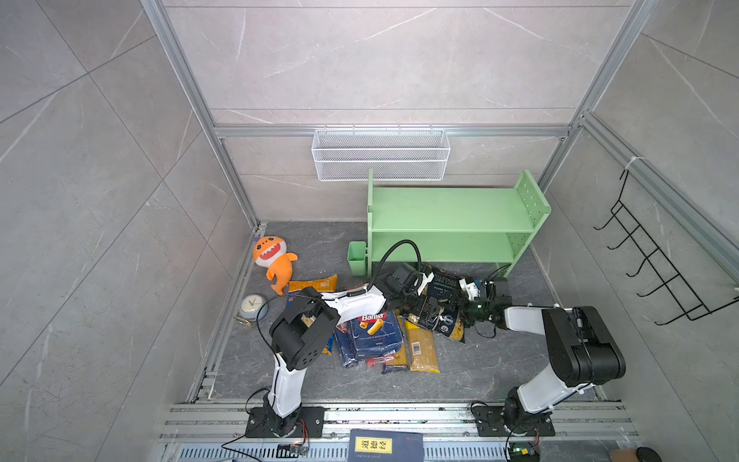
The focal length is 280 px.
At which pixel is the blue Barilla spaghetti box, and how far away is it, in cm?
(348, 358), 82.6 cm
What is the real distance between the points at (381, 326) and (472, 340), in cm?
30.8
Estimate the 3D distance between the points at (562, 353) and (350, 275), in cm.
70.9
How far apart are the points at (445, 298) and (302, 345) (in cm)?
52.9
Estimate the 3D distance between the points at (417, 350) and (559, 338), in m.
0.432
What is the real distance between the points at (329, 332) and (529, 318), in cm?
43.3
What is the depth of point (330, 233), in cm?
119.4
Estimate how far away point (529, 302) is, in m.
0.985
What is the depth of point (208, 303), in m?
0.940
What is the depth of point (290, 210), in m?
1.220
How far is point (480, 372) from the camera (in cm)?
83.7
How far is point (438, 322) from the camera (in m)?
0.864
